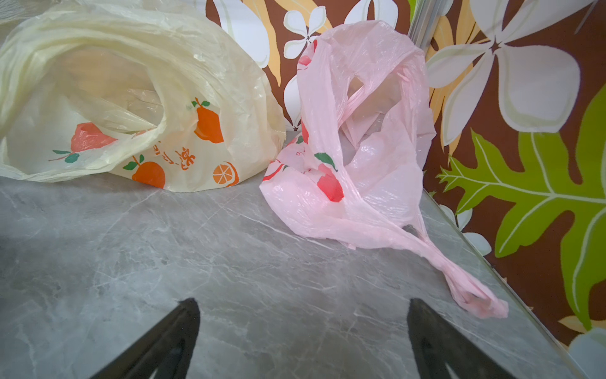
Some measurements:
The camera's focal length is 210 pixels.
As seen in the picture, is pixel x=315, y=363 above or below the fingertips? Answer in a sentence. In the picture, pixel x=315, y=363 is below the fingertips.
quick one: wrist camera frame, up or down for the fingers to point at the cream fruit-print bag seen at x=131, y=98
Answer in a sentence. To line up on the cream fruit-print bag seen at x=131, y=98, the camera view shows the gripper should go up.
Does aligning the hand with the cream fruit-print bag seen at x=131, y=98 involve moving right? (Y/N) N.
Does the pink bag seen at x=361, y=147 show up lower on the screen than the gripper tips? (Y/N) N.
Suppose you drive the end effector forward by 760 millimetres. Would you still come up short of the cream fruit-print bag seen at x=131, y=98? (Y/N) N.
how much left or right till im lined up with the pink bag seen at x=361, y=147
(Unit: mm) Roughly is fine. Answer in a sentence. For the fingers to line up with the pink bag seen at x=361, y=147, the hand should shift 87 millimetres to the right.
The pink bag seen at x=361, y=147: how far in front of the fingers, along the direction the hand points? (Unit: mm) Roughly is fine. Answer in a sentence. Along where the gripper points, the separation between its tips and the pink bag seen at x=361, y=147 is 249 millimetres.
